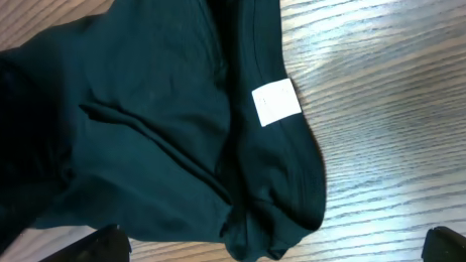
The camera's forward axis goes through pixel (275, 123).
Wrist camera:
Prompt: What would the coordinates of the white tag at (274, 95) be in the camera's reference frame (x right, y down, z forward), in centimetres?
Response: (0.0, -2.0, 23.0)

